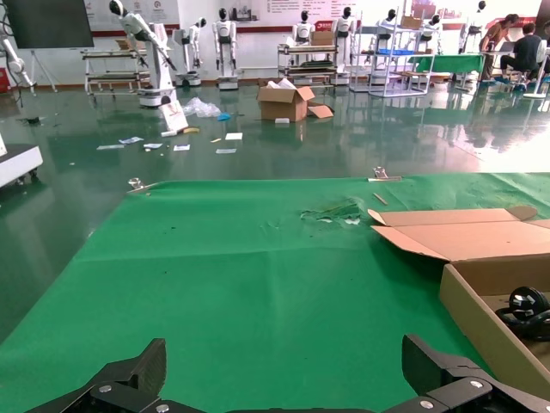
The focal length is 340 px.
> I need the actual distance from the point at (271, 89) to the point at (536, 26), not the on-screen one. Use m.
Straight line: 3.98 m.
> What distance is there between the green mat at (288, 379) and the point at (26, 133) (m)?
Approximately 4.45 m.
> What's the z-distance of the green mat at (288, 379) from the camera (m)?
Around 0.33 m.
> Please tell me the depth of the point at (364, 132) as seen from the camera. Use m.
Somewhere near 3.58 m.
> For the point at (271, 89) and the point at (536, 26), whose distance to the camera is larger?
The point at (536, 26) lies farther out.
